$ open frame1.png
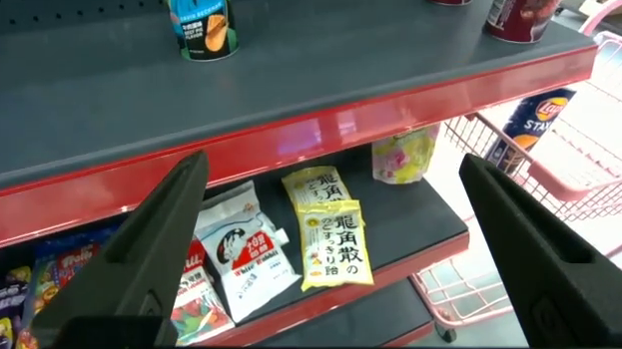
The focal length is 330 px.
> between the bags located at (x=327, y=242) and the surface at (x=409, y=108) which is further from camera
bags located at (x=327, y=242)
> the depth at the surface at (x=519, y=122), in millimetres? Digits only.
600
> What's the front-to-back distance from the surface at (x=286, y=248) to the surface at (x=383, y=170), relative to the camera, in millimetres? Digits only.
112
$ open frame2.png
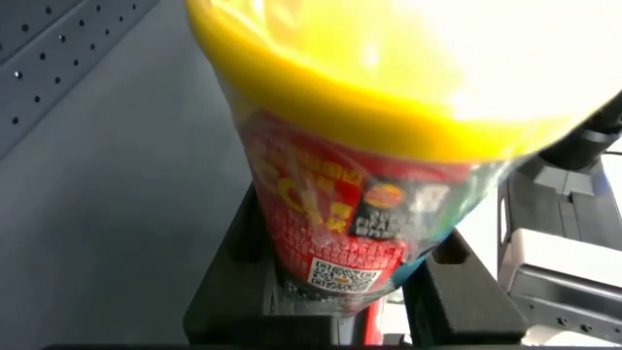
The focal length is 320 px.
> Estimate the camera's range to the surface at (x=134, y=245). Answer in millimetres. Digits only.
219
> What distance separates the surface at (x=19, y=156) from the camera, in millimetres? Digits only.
242
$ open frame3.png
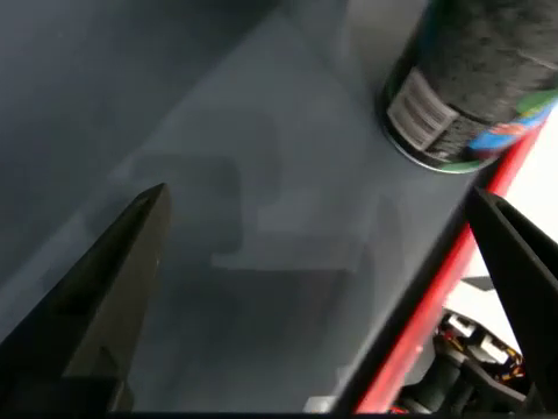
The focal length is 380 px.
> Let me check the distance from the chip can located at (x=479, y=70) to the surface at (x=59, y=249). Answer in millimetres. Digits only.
174
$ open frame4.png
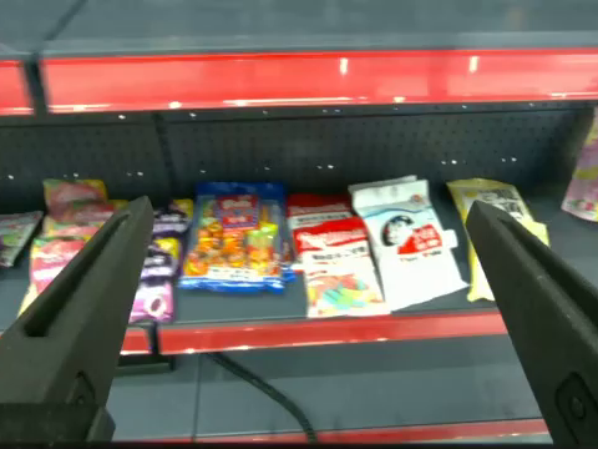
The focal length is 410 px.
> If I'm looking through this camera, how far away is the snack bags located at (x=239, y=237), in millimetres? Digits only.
673
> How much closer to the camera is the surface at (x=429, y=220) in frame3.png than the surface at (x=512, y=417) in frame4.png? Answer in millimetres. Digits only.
746
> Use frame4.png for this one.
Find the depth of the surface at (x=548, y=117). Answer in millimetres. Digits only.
746
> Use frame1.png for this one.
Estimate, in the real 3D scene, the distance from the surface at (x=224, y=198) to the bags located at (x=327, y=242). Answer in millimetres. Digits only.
241
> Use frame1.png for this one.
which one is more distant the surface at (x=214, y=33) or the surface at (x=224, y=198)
surface at (x=224, y=198)
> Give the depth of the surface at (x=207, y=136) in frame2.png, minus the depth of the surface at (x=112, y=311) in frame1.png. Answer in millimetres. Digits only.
210
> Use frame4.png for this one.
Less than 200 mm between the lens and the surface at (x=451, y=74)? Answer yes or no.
no
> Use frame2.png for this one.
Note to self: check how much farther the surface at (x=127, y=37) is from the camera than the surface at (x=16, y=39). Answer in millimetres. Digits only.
98
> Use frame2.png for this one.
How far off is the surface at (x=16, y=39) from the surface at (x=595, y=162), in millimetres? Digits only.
656
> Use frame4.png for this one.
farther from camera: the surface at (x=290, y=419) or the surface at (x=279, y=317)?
surface at (x=290, y=419)
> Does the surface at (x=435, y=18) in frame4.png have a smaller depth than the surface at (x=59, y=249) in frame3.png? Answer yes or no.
no
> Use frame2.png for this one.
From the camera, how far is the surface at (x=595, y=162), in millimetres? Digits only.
441
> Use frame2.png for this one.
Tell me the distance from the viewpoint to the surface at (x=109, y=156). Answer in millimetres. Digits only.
252
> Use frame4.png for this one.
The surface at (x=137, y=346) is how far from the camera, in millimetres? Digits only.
598
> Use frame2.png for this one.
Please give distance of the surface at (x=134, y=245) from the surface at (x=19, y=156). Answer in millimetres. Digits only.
120
